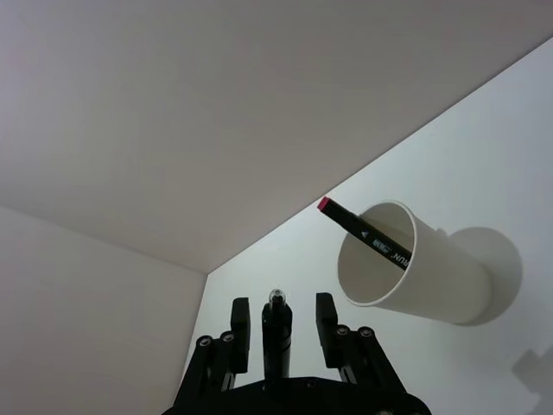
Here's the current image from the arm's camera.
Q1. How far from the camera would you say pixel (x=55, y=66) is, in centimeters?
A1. Close to 46.0 cm.

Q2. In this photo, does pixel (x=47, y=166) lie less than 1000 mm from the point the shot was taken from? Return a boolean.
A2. true

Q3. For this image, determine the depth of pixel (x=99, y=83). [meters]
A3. Close to 0.476 m.

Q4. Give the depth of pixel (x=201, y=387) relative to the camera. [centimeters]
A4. I'd estimate 12.1 cm.

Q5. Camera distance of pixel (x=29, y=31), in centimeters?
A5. Close to 42.2 cm.

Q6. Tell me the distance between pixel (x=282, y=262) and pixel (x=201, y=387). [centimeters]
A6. I get 52.1 cm.

